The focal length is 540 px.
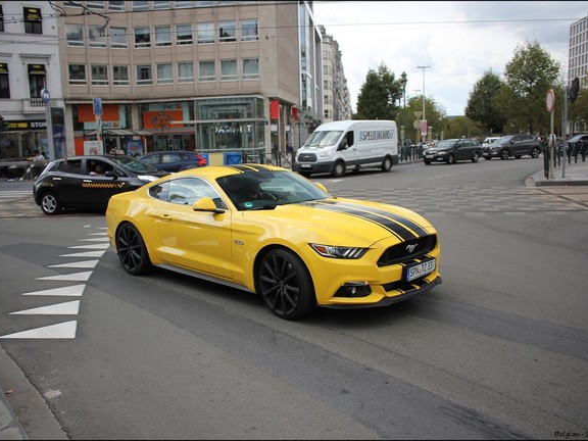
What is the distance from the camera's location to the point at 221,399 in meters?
3.69

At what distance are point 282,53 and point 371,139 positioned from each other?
26048 millimetres

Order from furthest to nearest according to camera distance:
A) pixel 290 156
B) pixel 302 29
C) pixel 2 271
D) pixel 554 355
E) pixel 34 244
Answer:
pixel 302 29 → pixel 290 156 → pixel 34 244 → pixel 2 271 → pixel 554 355

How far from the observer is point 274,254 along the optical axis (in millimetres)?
5279

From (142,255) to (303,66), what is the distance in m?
66.3

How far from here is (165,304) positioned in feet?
19.5

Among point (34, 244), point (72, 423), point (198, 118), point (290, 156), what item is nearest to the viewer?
point (72, 423)

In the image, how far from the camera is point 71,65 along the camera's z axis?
150ft

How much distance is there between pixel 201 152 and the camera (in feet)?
141

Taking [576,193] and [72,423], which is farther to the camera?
[576,193]

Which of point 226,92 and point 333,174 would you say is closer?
point 333,174

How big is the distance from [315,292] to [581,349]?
226 centimetres

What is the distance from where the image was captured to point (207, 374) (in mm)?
4108

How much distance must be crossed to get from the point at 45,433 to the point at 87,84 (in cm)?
4767

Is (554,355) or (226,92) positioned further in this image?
(226,92)

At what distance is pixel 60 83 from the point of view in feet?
149

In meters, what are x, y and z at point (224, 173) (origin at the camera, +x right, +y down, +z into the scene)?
(-0.85, -0.58, 6.53)

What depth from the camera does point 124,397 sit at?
3.77m

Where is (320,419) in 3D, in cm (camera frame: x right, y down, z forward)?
(16, 126, 342)

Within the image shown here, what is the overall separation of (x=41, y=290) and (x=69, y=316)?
1.35 meters

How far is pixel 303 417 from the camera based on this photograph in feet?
11.3

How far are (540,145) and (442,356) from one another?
41.6m

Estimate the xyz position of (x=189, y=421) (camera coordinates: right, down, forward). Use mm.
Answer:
(-665, 1274, 3414)
